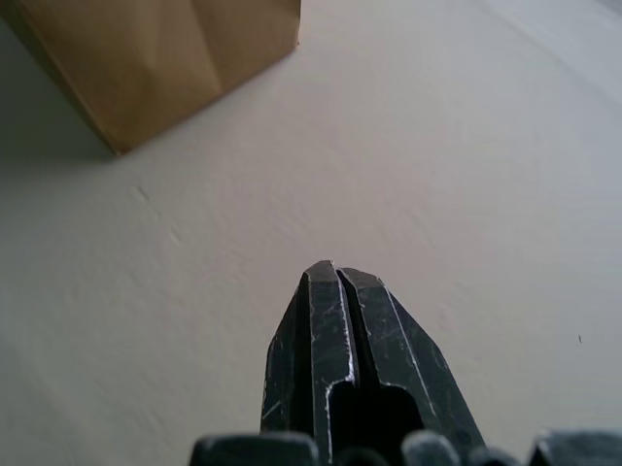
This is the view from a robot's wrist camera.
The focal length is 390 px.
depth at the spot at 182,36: 14.2 cm
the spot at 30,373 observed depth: 12.1 cm
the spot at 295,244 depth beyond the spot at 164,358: 2.5 cm
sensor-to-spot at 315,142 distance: 17.2 cm
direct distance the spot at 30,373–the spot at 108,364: 2.4 cm
